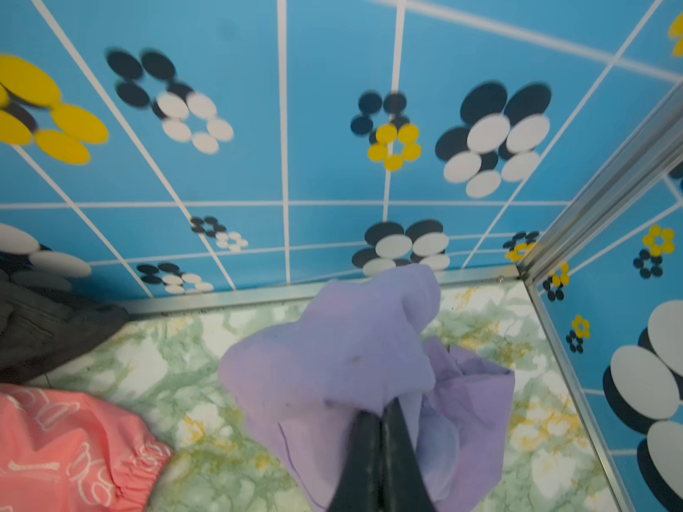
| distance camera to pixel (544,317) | 0.46 m |
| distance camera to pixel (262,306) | 0.44 m |
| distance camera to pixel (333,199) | 0.33 m |
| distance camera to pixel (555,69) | 0.21 m |
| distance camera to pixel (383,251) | 0.43 m |
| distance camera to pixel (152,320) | 0.43 m |
